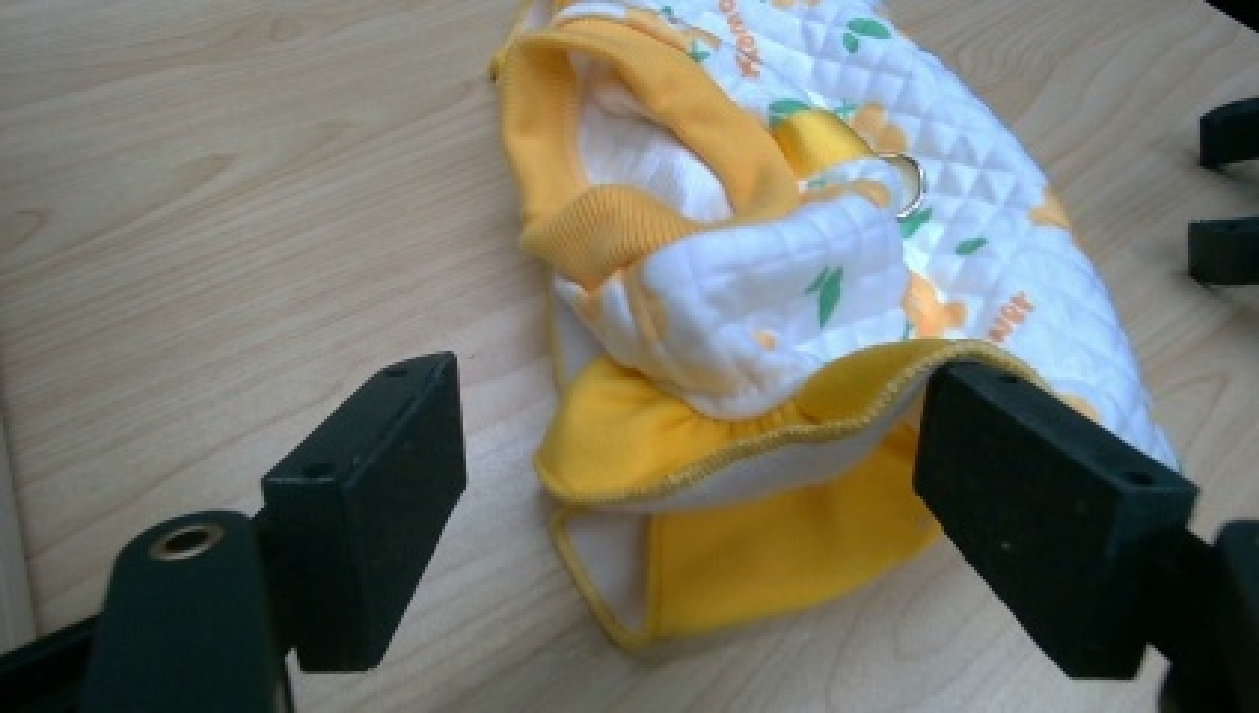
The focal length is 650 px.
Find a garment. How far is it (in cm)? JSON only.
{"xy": [785, 271], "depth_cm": 13.7}
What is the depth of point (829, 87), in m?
0.21
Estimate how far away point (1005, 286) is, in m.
0.17
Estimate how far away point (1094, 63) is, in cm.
29.4
